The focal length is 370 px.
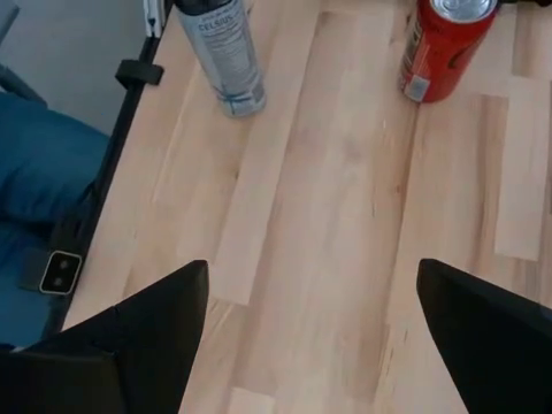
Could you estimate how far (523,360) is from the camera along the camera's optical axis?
65mm

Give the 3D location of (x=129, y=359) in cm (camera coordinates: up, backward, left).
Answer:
(-2.6, -6.3, 2.5)

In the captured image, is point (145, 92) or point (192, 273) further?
point (145, 92)

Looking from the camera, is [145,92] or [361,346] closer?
[361,346]

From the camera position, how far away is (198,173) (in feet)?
1.42

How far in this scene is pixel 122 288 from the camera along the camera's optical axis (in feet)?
1.34

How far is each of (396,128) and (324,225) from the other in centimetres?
13.7

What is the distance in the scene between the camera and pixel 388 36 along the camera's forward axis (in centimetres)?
44.7

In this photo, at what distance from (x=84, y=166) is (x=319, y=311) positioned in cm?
36.0

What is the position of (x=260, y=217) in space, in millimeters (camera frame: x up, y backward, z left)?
(-12, -409, 17)

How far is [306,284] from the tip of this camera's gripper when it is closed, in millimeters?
283

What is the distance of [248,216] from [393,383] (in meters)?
0.22

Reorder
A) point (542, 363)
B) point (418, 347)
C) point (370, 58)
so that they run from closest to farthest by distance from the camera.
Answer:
point (542, 363)
point (418, 347)
point (370, 58)

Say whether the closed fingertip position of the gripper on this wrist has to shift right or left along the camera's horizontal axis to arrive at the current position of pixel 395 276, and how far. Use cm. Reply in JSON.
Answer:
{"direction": "right", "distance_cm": 10.8}

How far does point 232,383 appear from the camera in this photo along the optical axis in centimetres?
36.9

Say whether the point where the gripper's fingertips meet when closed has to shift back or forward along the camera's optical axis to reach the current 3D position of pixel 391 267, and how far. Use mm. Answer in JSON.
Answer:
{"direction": "forward", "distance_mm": 269}

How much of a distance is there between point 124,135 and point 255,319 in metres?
0.27

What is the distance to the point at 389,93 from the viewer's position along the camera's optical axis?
0.43 metres

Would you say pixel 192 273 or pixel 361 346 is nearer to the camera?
pixel 192 273

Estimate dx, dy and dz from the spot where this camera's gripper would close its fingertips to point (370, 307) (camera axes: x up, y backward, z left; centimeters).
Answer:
(-8.1, -26.1, -8.3)

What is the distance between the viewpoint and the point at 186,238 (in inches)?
16.29

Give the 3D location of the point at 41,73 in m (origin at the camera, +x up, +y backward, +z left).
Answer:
(0.494, -1.381, 0.862)

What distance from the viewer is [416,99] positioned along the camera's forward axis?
41.1 cm

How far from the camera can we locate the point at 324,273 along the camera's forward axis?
0.39 m

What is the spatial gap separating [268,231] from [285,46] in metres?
0.23

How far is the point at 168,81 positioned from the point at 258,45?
4.77 inches

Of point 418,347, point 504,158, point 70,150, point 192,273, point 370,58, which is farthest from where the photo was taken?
point 70,150
